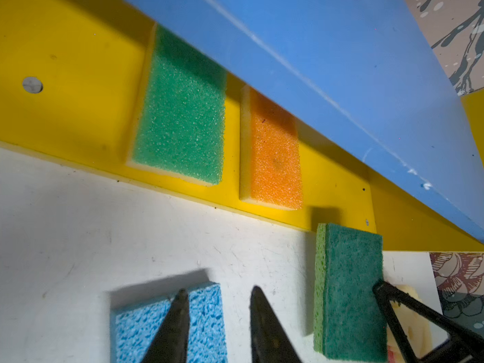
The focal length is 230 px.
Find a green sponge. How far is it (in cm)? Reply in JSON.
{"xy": [180, 122], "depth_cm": 17.0}
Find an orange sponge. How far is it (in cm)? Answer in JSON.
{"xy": [271, 176], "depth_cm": 21.6}
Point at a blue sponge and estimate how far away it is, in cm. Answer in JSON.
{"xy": [137, 321], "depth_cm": 13.8}
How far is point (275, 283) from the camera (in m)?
0.232
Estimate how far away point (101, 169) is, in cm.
15.0
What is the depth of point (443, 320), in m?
0.203
